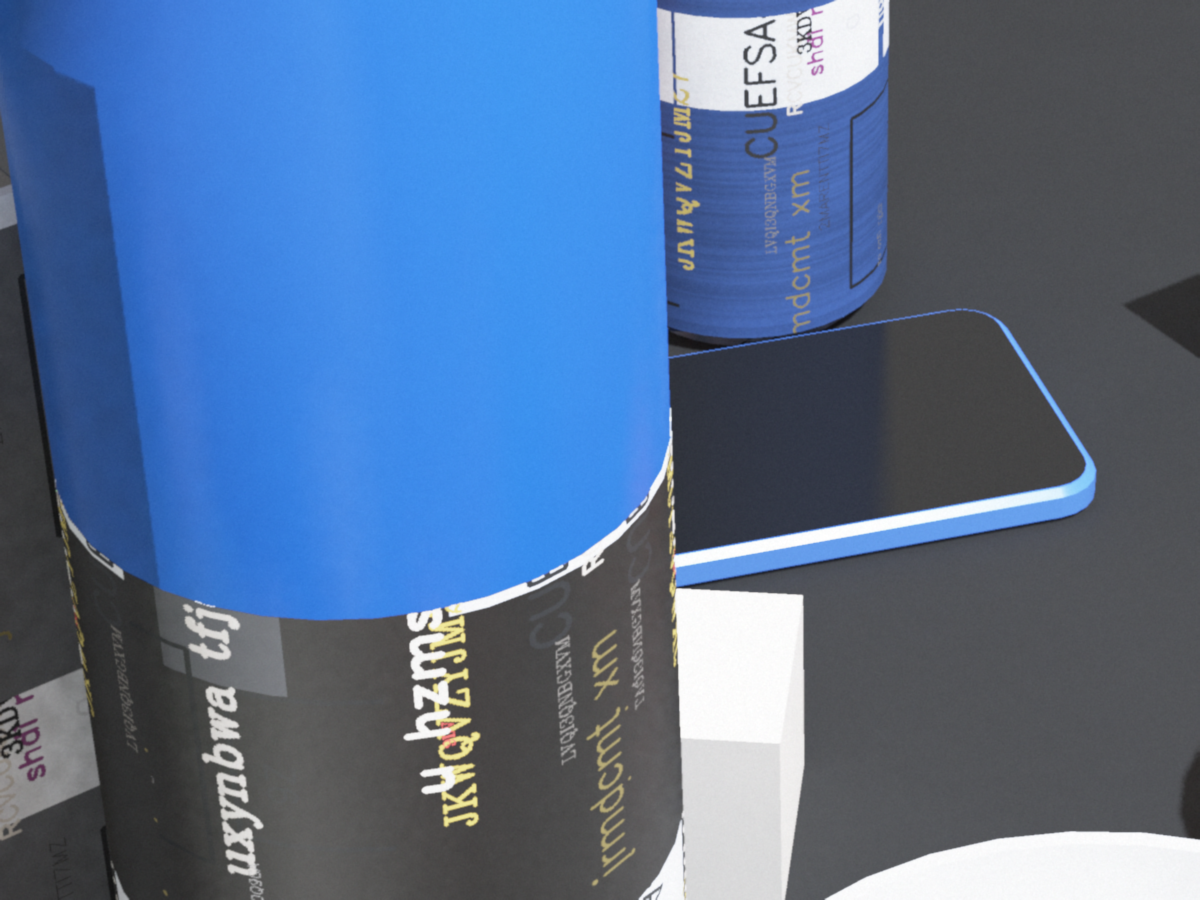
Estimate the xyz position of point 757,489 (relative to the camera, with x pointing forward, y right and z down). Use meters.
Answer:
(0.764, 0.033, 0.008)

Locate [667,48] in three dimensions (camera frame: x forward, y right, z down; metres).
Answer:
(0.780, 0.014, -0.085)

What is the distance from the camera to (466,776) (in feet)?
1.661

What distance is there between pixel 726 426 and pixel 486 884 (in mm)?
277

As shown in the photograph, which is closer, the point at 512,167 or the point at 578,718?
the point at 512,167

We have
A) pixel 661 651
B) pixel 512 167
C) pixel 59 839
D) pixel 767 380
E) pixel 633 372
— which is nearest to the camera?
pixel 512 167

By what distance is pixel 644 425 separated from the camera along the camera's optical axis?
19.79 inches

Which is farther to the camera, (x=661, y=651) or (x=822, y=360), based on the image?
(x=822, y=360)

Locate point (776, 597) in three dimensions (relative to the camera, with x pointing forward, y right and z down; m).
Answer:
(0.679, 0.033, 0.027)

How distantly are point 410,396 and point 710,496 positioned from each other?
0.974 feet

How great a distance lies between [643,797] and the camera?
0.534 meters

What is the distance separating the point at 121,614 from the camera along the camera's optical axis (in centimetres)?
50.5

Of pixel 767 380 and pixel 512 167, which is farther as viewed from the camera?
pixel 767 380

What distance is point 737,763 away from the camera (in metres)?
0.648

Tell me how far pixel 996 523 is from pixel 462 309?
313 mm

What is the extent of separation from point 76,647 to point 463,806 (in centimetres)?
7.6

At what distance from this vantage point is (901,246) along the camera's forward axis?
2.811 feet

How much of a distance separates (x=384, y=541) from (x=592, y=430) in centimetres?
3.2

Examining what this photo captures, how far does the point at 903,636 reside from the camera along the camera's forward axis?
734 mm

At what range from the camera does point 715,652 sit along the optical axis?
2.186ft

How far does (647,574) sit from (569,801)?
34 mm

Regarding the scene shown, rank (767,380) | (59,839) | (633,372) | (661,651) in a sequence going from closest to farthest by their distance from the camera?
(633,372)
(661,651)
(59,839)
(767,380)

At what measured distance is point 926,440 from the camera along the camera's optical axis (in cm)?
77.6
